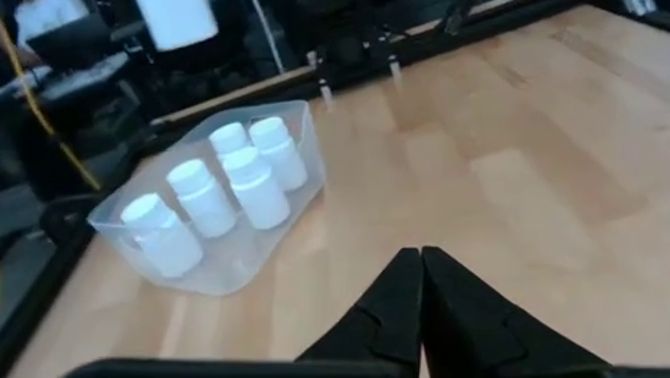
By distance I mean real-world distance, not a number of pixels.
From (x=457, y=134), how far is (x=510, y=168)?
0.092 meters

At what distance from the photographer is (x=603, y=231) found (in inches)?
12.07

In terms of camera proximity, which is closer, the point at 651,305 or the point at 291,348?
the point at 651,305

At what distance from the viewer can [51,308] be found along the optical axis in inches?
18.67

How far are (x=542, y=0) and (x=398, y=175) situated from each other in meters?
0.427

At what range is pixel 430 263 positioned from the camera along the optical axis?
0.097 meters

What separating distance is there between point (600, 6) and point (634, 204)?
450mm

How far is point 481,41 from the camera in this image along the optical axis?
67.5 cm

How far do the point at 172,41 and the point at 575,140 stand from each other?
336mm

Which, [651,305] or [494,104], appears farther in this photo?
[494,104]

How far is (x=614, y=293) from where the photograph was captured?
0.265 metres

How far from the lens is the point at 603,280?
0.902 ft

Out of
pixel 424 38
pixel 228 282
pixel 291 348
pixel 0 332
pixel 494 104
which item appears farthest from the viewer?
pixel 424 38

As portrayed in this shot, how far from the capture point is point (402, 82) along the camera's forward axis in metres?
0.646

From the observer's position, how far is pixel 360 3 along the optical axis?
650mm

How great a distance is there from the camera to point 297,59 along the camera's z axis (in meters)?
1.051

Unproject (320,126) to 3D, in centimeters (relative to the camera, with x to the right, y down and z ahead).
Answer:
(-1.8, -8.3, 61.9)

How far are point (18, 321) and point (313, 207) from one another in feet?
0.946

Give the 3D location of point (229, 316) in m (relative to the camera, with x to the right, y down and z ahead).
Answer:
(-0.082, 0.100, 0.370)

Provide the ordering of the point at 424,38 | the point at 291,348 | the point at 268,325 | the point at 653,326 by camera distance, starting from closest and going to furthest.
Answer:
1. the point at 653,326
2. the point at 291,348
3. the point at 268,325
4. the point at 424,38

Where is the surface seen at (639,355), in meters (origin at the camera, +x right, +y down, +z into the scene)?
(0.159, 0.087, 0.231)

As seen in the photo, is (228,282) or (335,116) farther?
(335,116)

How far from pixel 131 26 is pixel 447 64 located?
0.747 m
